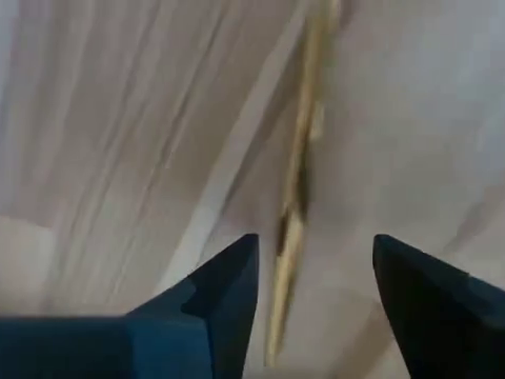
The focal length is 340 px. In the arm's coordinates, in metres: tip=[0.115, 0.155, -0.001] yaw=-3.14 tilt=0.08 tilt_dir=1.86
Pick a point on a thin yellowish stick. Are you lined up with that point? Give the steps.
Thin yellowish stick: pixel (299, 200)
Going straight down, the gripper lands at: (321, 247)
Gap right in the image ~ -0.007 m
Gap up in the image ~ 0.018 m
Image right, in the arm's axes = (cos(yaw), sin(yaw)) = (cos(-3.14), sin(-3.14)) = (-1.000, -0.002)
Image up, in the arm's axes = (-sin(yaw), cos(yaw)) = (0.002, -1.000)
Move = gap right * image right + gap up * image up = -0.007 * (-1.000, -0.002) + 0.018 * (0.002, -1.000) = (0.007, -0.018) m
Target = tip + move = (0.115, 0.155) + (0.007, -0.018) = (0.122, 0.137) m
Length of the move = sqrt(0.007**2 + (-0.018)**2) = 0.019 m
Lined up (within 0.02 m)? 0.019 < 0.02, so yes
